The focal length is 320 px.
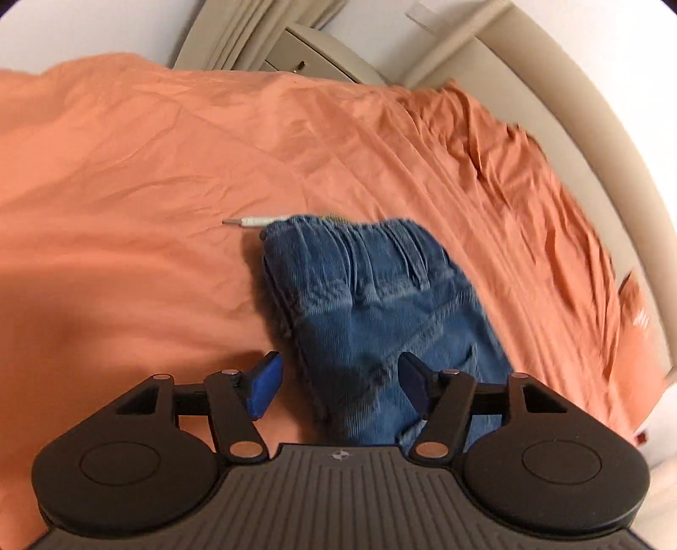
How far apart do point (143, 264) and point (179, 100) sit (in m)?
0.151

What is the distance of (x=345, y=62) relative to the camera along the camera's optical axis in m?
0.861

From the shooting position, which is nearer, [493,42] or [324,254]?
[324,254]

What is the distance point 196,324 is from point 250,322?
0.029 meters

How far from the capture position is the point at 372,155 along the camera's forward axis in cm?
33.9

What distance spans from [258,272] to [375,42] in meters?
1.322

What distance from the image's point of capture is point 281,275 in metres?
0.155

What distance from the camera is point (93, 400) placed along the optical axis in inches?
3.58

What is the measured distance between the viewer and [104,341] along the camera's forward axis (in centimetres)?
10.6

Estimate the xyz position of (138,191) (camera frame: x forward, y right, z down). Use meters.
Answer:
(0.147, -0.111, -0.052)

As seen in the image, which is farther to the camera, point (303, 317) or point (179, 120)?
point (179, 120)

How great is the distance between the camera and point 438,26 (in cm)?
87.2

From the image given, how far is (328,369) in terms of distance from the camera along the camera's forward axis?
142mm

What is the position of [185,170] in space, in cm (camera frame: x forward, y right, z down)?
(17.3, -9.4, -7.1)

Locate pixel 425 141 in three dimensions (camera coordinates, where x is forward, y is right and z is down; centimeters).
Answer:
(54.9, 17.3, -27.5)

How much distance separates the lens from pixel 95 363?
98 mm

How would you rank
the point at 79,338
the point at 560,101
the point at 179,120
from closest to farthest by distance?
the point at 79,338 → the point at 179,120 → the point at 560,101

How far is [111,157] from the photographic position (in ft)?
0.468

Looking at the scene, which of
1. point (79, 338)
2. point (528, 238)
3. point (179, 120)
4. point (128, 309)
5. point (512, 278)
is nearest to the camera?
point (79, 338)

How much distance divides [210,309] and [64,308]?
0.241ft

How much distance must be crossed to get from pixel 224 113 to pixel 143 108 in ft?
0.237

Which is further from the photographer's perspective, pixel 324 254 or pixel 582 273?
pixel 582 273

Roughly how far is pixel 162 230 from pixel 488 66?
45.44 inches
